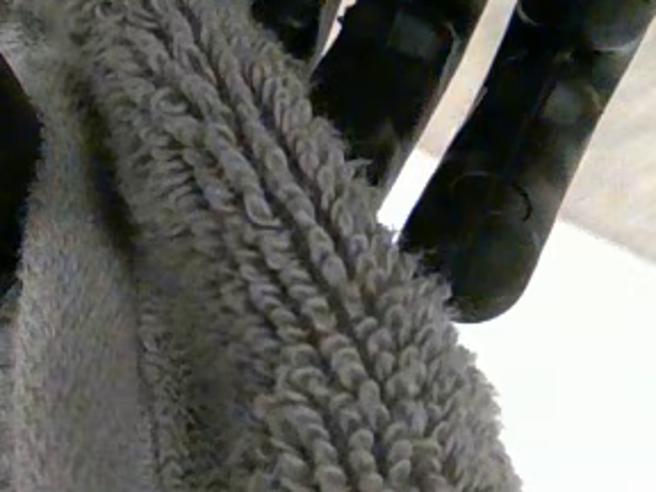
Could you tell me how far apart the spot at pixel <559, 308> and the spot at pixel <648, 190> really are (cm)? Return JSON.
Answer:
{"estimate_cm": 13.3}
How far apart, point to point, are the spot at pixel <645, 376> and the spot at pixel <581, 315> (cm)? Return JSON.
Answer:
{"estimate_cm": 5.8}
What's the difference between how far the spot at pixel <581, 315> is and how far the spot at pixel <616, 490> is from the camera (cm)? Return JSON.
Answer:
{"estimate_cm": 13.8}
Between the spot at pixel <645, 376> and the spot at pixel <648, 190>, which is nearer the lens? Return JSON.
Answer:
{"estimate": "spot at pixel <645, 376>"}
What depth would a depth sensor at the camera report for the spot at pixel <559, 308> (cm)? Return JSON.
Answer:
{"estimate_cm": 57.1}
